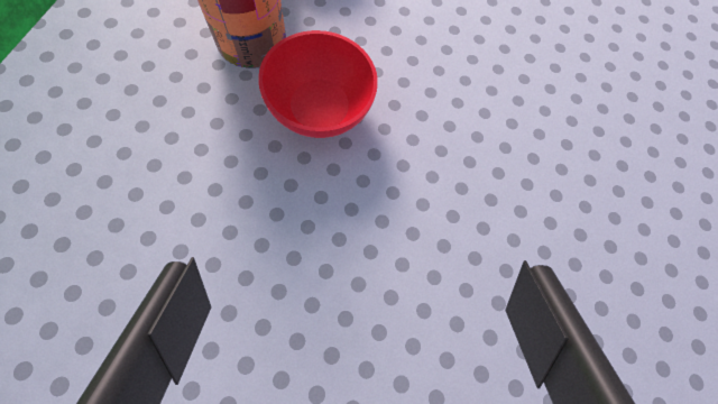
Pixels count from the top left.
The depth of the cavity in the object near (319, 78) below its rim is 37 mm.
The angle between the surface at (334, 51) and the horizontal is 71°.
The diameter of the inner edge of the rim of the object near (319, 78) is 90 mm.
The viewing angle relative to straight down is 18°.
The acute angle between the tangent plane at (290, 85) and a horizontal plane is 46°.
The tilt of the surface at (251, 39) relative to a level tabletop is 90°.
